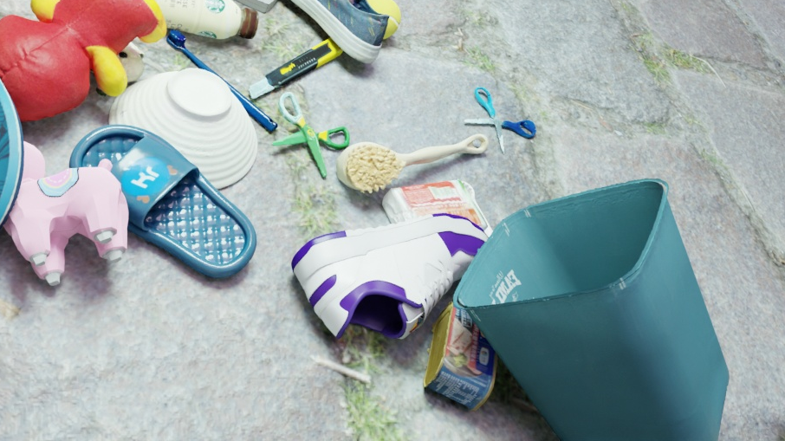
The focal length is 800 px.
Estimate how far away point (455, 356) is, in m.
0.80
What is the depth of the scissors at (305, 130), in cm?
99.1
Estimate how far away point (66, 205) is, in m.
0.72
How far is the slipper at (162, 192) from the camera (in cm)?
81.3
